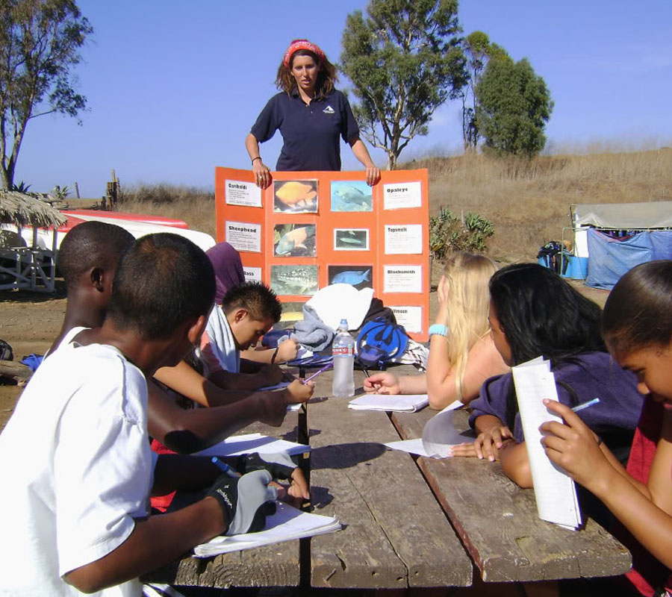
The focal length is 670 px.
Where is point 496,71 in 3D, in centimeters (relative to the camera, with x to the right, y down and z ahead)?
(889, -1262, 3703)

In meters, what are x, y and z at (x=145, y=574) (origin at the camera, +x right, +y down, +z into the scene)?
(-0.41, 0.60, 1.45)

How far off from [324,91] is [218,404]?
142 inches

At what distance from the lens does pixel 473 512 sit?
1760 mm

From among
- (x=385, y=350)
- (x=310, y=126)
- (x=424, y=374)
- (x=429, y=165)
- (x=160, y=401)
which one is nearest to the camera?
(x=160, y=401)

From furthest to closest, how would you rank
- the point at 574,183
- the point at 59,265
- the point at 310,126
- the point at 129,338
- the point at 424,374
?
the point at 574,183, the point at 310,126, the point at 424,374, the point at 59,265, the point at 129,338

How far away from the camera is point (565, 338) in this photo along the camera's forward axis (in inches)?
85.2

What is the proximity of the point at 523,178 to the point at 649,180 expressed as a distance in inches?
229

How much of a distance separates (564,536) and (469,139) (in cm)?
4132

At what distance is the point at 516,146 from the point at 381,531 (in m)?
37.5

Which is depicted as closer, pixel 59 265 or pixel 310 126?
pixel 59 265

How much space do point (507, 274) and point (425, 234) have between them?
344 centimetres

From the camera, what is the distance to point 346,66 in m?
34.4

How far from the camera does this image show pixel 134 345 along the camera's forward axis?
150 cm

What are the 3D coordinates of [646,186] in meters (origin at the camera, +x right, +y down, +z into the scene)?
(14.66, -5.30, 31.45)

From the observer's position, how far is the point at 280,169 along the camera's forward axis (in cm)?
582

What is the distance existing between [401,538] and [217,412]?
29.0 inches

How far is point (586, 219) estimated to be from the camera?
21.0 m

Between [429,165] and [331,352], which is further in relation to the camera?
[429,165]

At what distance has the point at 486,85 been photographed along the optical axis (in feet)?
122

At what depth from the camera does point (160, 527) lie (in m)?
1.36

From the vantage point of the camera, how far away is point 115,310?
1.52m

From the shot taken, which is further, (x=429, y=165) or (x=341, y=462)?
(x=429, y=165)
